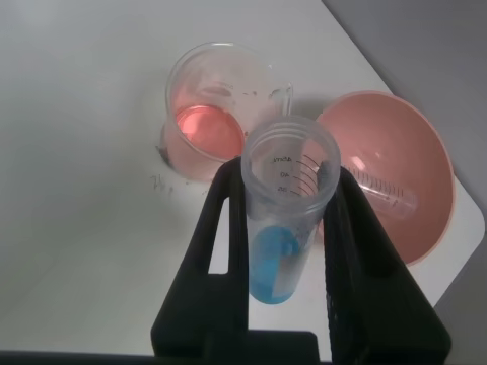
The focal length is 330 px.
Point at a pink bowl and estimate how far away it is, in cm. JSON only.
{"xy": [392, 146], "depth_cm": 31.9}
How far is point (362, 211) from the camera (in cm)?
9.7
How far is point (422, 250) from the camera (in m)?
0.276
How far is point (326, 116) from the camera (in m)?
0.271
